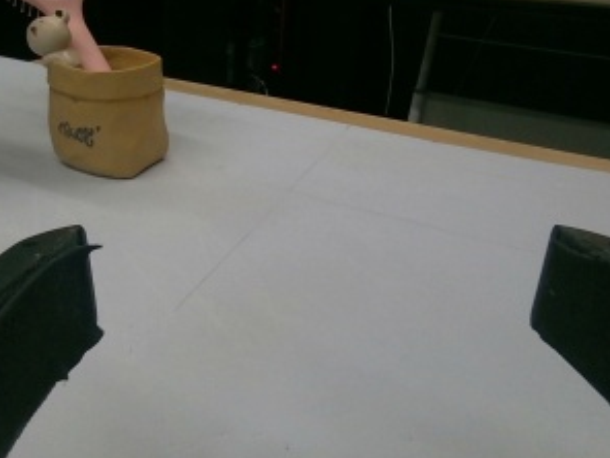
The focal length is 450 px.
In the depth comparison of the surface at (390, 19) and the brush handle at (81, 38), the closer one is the brush handle at (81, 38).
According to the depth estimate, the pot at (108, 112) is 28.5cm from the camera.
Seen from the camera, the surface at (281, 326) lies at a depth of 20.6cm.
